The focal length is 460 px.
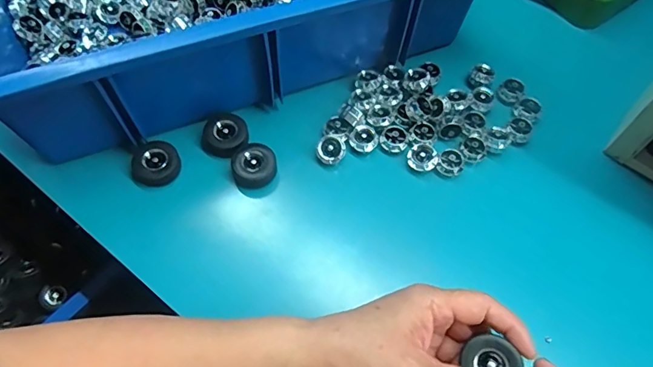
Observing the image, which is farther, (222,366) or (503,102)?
(503,102)

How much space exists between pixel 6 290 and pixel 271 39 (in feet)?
1.427

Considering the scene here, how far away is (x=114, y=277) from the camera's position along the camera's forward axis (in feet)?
1.866

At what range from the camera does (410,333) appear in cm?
27.6

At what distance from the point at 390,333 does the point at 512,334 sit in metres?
0.078

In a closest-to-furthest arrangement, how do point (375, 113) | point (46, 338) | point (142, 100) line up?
point (46, 338)
point (142, 100)
point (375, 113)

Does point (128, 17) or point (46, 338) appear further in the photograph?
point (128, 17)

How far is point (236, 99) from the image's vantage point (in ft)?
1.385

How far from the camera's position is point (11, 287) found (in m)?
0.529

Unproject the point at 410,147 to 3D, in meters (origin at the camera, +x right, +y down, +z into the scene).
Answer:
(0.075, -0.032, 0.412)

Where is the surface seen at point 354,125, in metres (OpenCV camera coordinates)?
(0.025, -0.052, 0.415)

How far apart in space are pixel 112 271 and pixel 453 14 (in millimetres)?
488

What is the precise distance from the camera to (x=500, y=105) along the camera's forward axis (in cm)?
45.3

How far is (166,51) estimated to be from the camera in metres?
0.325

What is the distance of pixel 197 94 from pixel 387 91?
0.175 m

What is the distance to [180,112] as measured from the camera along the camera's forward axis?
415 mm

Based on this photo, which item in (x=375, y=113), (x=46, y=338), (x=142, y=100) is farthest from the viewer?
(x=375, y=113)

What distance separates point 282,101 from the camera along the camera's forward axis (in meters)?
0.436

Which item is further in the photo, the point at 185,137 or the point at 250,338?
the point at 185,137

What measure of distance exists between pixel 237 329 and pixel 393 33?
29.0 centimetres

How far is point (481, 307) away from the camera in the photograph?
11.34 inches

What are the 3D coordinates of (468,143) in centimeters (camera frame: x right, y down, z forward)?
(12.9, -3.6, 41.9)

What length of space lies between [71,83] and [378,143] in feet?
0.796
